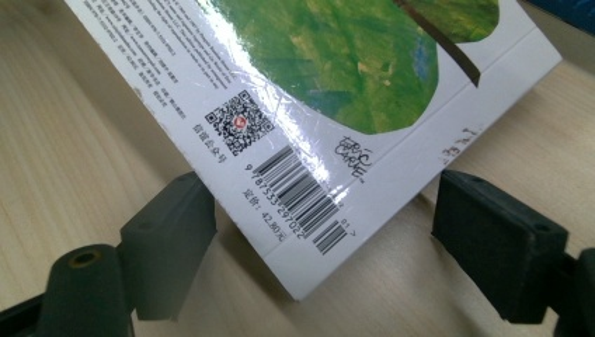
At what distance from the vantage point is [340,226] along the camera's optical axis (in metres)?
0.089

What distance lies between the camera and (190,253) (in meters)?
0.077

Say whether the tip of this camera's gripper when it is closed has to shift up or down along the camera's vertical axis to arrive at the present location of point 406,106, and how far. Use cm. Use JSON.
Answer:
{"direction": "up", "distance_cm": 2.7}

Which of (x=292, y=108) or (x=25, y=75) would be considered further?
(x=25, y=75)

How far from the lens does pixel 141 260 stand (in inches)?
2.52

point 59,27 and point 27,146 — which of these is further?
point 59,27

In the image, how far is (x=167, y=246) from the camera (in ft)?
0.214

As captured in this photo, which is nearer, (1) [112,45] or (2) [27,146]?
(1) [112,45]

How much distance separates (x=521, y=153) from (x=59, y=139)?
0.617 feet

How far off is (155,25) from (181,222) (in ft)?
0.201

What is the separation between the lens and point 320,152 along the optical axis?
0.304ft

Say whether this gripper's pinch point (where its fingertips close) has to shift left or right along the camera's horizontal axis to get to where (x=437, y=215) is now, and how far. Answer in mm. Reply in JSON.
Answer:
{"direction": "right", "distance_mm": 37}

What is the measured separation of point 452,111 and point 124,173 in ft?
0.408

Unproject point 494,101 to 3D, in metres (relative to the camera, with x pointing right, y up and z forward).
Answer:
(0.067, 0.023, 0.103)

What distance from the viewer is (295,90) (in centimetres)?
9.4

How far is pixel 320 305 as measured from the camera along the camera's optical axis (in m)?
0.096

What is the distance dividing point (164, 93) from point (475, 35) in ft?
0.344

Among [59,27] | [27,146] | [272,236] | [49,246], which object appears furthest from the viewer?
[59,27]

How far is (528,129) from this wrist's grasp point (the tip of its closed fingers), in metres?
0.083

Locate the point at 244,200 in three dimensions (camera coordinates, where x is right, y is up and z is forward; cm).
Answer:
(-1.5, -0.9, 8.8)

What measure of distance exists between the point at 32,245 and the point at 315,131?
112mm

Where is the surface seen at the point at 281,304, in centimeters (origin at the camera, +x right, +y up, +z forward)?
(-0.5, -4.3, 9.7)

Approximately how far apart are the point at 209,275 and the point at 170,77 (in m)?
0.065

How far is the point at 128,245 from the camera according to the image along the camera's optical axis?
6.3cm

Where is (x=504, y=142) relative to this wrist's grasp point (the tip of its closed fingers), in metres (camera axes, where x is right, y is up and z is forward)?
(0.070, 0.016, 0.003)

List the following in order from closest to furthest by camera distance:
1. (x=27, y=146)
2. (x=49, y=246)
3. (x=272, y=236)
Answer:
(x=272, y=236) → (x=49, y=246) → (x=27, y=146)

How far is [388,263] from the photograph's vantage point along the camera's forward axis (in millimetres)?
100
